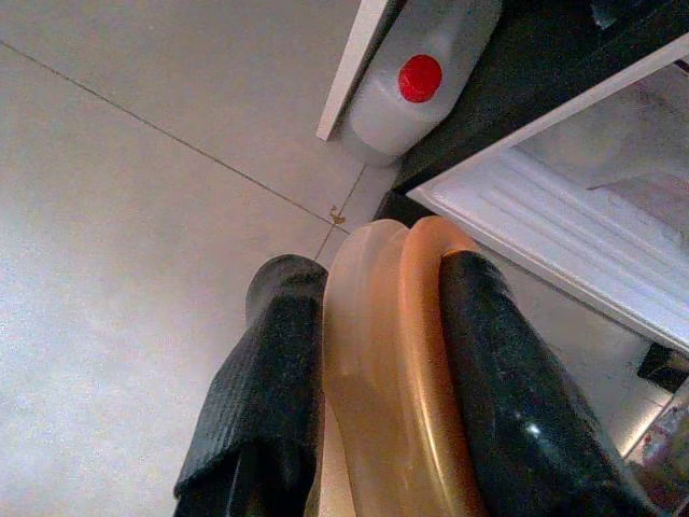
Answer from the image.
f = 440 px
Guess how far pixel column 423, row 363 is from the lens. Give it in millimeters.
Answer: ~65 mm.
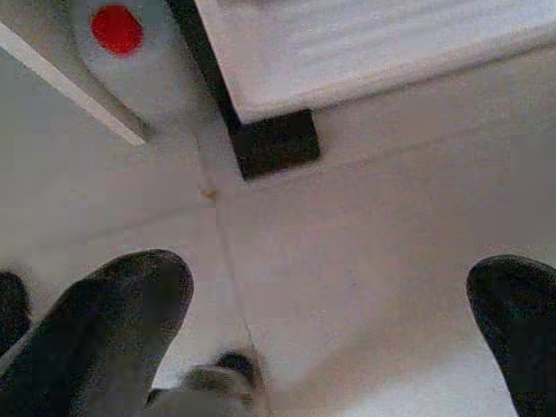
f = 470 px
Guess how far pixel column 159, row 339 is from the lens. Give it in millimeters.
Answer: ~90 mm.
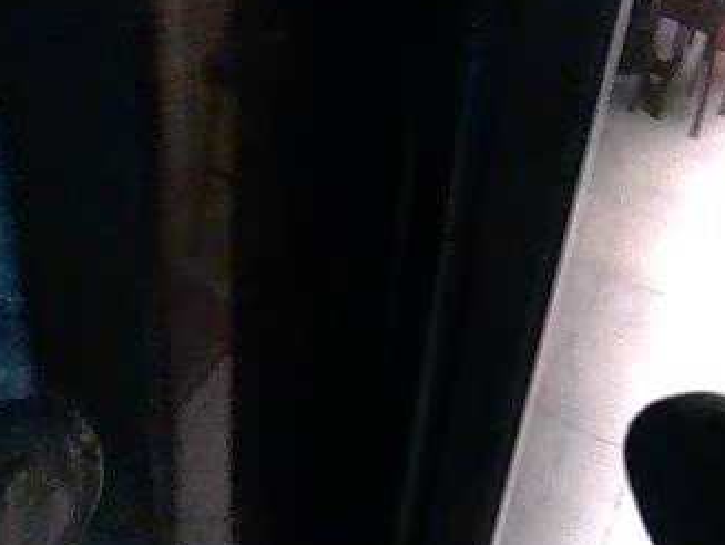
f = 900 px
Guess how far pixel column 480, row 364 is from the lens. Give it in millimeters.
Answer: ~128 mm.
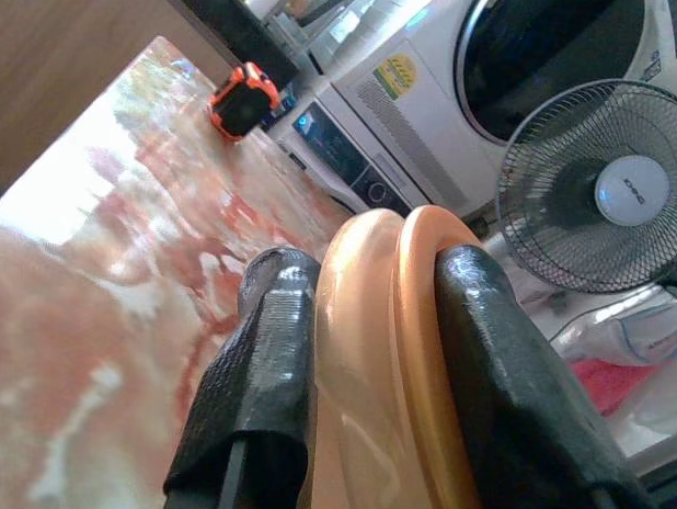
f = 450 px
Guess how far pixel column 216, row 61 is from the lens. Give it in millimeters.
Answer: ~836 mm.
